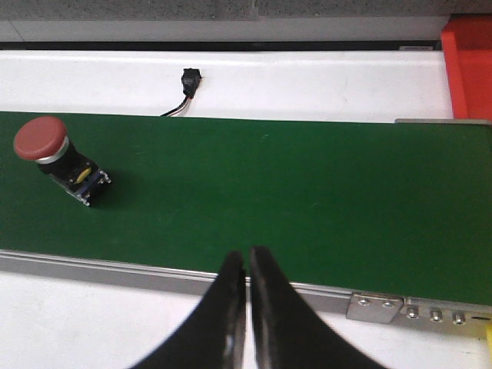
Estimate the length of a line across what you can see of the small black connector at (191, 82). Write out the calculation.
Actual size ≈ 4.0 cm
Opposite edges: (191, 68), (191, 98)
Apparent size = 98 - 68 = 30 px
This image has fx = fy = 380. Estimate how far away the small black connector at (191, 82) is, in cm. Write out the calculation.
Depth = focal length × actual size / apparent size = 380 × 4.0 / 30 = 50.7 cm
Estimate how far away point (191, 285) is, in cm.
30.7
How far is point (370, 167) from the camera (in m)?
0.307
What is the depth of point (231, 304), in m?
0.083
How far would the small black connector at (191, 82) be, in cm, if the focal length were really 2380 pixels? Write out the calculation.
Depth = focal length × actual size / apparent size = 2380 × 4.0 / 30 = 317.3 cm
